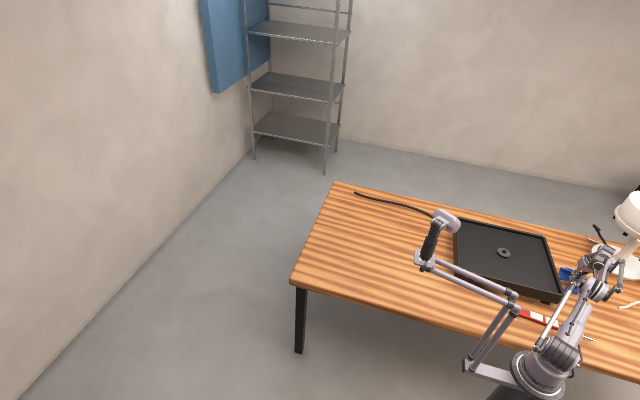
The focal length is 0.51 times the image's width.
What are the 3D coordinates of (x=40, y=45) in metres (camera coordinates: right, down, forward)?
(-1.247, -0.689, 1.496)

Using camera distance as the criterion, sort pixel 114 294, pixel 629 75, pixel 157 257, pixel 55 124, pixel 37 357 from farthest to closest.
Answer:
pixel 629 75 > pixel 157 257 > pixel 114 294 > pixel 37 357 > pixel 55 124

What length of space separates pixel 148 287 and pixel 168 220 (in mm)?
563

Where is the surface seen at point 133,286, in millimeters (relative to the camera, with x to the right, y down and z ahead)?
(-1307, 606, 2351)

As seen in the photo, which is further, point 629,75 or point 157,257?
point 629,75

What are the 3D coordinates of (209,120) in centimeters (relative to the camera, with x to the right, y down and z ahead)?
(-96.8, -69.7, 294.0)

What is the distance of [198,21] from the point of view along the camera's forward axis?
2.500 metres

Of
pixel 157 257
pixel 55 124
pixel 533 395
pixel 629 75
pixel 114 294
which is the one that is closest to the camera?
pixel 533 395

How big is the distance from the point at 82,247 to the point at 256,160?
6.590ft

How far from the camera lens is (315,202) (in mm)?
3195

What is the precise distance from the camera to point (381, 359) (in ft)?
6.737

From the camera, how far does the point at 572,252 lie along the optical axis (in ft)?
5.988

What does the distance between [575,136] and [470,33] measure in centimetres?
153.3

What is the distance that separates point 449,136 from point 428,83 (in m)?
0.661

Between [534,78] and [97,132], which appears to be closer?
[97,132]

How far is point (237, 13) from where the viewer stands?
280.5cm

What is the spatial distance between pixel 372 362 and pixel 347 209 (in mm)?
944

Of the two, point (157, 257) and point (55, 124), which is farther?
point (157, 257)

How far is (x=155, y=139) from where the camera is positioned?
7.674 feet

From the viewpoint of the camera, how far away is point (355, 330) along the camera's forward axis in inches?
86.33

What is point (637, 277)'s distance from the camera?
1.678 meters

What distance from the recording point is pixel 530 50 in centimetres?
310.9

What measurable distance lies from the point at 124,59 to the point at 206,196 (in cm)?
145.3
